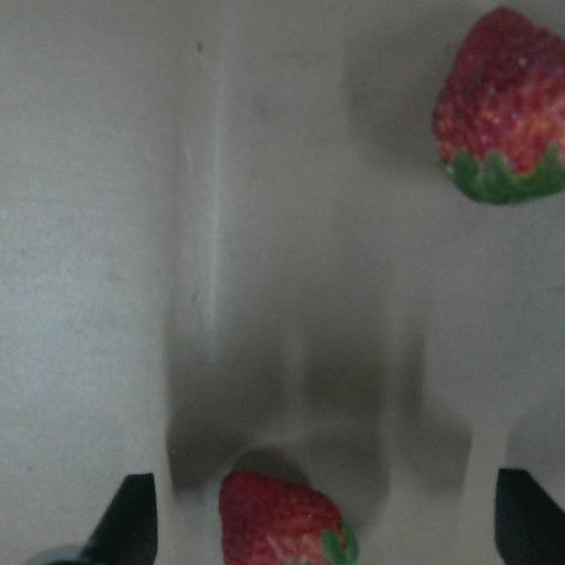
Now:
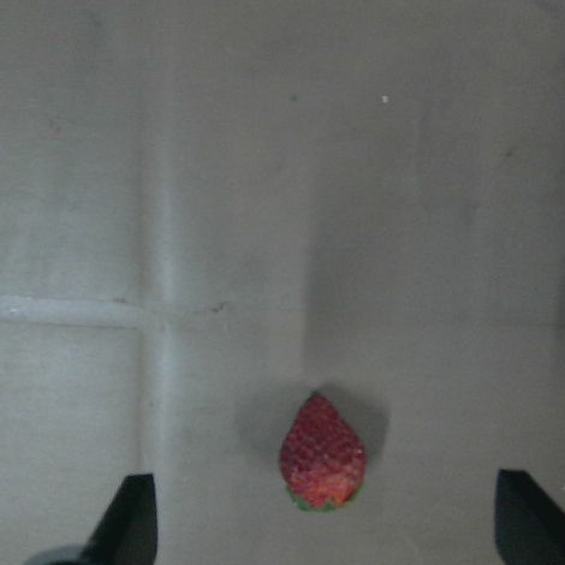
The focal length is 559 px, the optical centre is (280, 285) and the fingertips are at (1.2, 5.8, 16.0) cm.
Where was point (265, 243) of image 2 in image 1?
out of view
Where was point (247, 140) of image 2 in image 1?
out of view
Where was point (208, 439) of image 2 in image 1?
[298, 113]
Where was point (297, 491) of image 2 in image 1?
[485, 143]
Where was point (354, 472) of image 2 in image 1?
out of view
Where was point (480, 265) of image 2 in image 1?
out of view
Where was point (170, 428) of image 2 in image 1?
[237, 90]
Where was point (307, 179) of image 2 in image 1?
out of view
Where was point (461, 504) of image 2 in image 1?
out of view
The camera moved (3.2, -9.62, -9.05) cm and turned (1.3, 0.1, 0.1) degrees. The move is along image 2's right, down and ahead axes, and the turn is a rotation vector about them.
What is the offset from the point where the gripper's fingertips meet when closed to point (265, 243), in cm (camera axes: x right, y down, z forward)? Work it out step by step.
Same point in image 1: out of view, so can't triangulate
Estimated depth ~ 20.1 cm
Right of the camera = (x - centre x) * depth / focal length = (265 - 280) * 20.1 / 559 = -0.5 cm
Down from the camera = (y - centre y) * depth / focal length = (243 - 285) * 20.1 / 559 = -1.5 cm
From the fingertips = (right, down, depth) - fingertips = (-0.5, -1.5, 20.1) - (1.2, 5.8, 16.0) = (-1.7, -7.3, 4.1) cm
Between the fingers? no
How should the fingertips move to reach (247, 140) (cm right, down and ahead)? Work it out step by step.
Same point in image 1: out of view, so can't triangulate
Estimated depth ~ 19.3 cm
Right of the camera = (x - centre x) * depth / focal length = (247 - 280) * 19.3 / 559 = -1.1 cm
Down from the camera = (y - centre y) * depth / focal length = (140 - 285) * 19.3 / 559 = -5.0 cm
From the fingertips = (right, down, depth) - fingertips = (-1.1, -5.0, 19.3) - (1.2, 5.8, 16.0) = (-2.3, -10.8, 3.3) cm
Between the fingers? no
